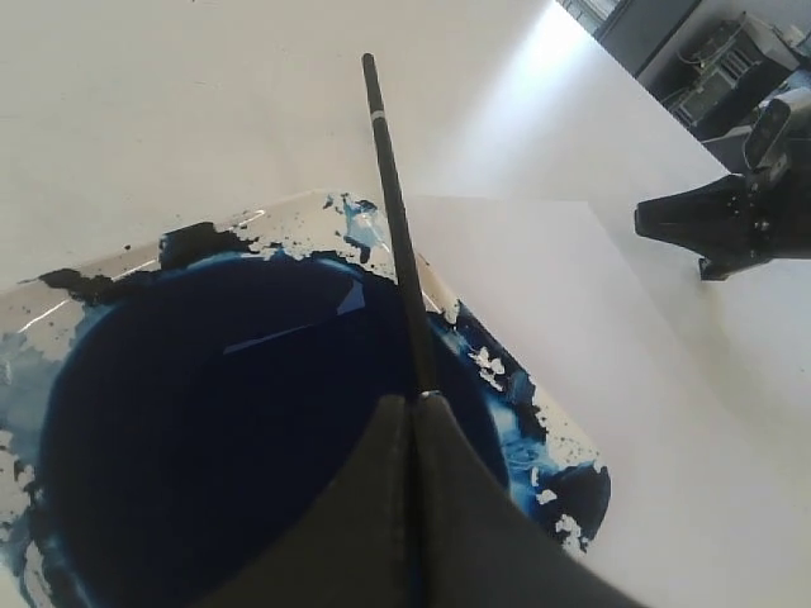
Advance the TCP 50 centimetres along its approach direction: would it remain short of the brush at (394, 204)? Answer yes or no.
No.
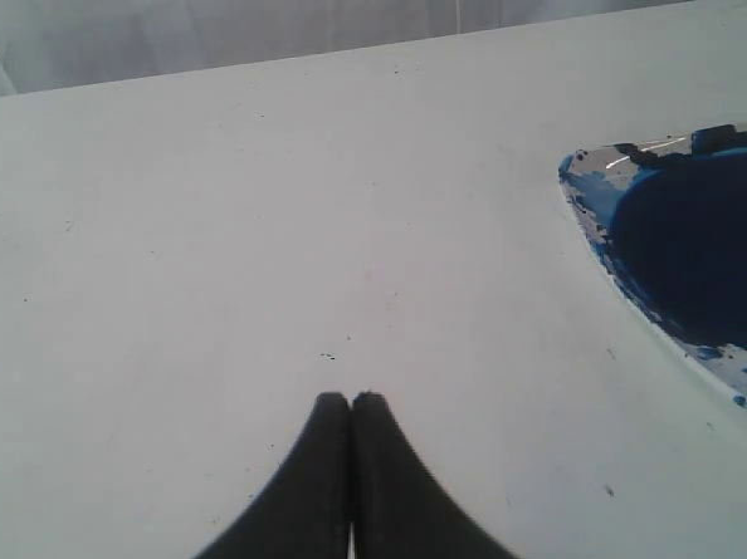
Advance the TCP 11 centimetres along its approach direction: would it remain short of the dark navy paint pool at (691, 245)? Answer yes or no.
Yes.
